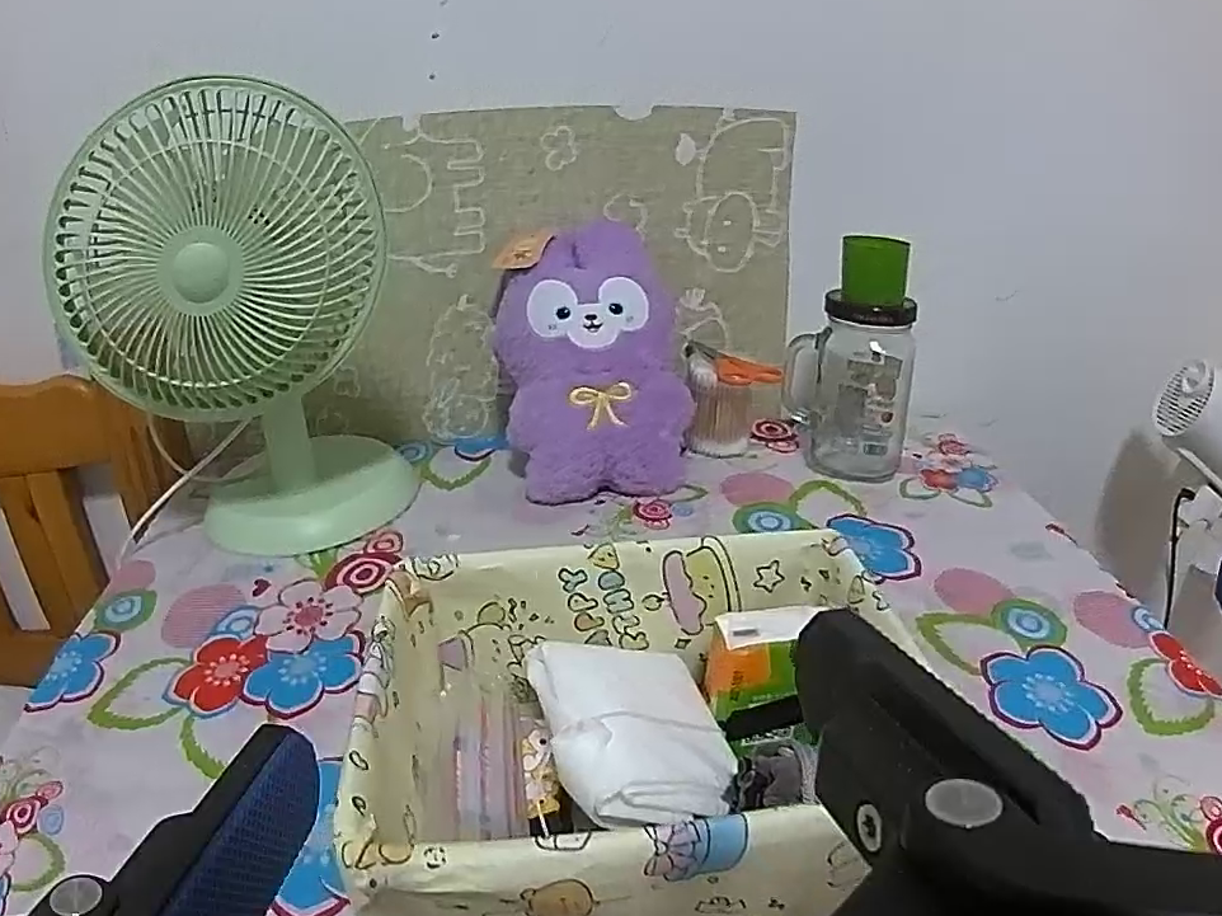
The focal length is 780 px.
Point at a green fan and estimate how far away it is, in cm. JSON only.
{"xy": [225, 286], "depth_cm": 38.5}
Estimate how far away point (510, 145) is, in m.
0.583
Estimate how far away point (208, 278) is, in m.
0.377
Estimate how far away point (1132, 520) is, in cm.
85.6
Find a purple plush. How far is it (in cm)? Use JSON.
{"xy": [592, 375], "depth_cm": 55.5}
